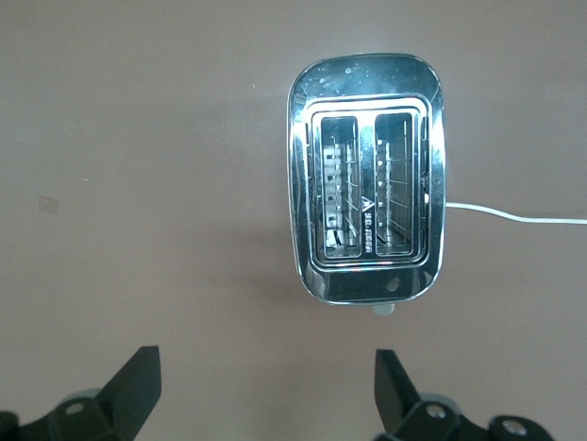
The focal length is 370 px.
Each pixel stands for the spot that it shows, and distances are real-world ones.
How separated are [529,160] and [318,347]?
1.385ft

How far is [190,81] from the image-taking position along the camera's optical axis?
1.723 ft

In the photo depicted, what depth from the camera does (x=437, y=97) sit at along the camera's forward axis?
1.125ft

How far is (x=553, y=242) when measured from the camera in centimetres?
54.1

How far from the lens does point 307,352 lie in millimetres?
580

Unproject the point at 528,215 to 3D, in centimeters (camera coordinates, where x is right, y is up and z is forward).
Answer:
(35.0, 0.7, 53.7)

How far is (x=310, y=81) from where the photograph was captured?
13.72 inches

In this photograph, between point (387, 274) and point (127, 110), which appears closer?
point (387, 274)

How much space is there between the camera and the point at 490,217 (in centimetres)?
53.9

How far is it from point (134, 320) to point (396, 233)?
0.431 m

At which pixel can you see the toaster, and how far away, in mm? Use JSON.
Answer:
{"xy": [366, 217], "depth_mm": 362}

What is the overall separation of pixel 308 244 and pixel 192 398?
399mm

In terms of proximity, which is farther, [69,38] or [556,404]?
[556,404]

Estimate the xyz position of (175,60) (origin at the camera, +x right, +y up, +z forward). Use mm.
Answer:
(-169, 228, 522)

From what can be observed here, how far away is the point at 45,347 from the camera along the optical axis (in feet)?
1.942

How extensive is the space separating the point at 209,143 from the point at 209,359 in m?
0.342

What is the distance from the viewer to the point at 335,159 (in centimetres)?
39.8

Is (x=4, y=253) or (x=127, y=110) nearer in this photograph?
(x=127, y=110)
